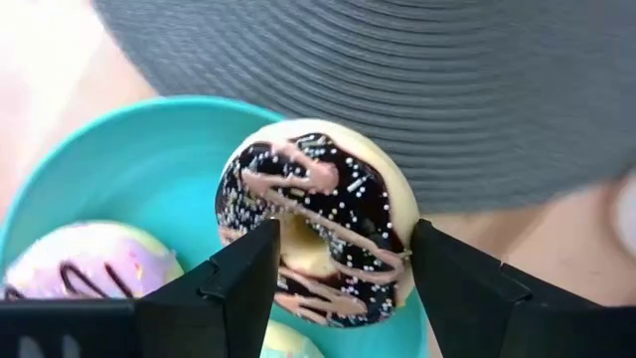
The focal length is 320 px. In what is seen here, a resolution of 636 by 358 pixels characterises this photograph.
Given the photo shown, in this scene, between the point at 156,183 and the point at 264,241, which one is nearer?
the point at 264,241

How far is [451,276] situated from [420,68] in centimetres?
10.5

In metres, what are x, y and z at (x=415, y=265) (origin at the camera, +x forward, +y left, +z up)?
(0.099, -0.029, -0.025)

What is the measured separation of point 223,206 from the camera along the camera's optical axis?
4.48 inches

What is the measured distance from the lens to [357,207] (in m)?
0.093

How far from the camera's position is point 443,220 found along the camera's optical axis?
0.518 feet

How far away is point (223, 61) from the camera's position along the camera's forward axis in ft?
0.509

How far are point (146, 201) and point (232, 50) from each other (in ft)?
0.279

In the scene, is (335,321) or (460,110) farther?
(460,110)

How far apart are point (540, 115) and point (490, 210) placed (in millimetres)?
49

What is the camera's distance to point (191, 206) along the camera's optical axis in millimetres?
158

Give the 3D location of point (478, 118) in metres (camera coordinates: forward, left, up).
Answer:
(0.150, -0.074, 0.030)

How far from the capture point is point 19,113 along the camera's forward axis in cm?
16.7

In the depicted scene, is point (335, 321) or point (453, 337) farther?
point (335, 321)

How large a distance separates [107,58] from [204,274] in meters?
0.149

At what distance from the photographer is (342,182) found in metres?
0.093

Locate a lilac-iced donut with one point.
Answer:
(90, 263)

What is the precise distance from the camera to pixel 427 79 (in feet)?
0.491
